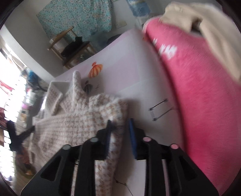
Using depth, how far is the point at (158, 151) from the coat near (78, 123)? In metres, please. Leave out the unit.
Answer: 0.138
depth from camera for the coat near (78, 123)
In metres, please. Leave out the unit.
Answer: 0.151
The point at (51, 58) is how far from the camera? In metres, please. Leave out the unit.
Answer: 1.074
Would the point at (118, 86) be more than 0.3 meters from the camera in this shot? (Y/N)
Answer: N
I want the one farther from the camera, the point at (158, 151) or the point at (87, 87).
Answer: point at (87, 87)
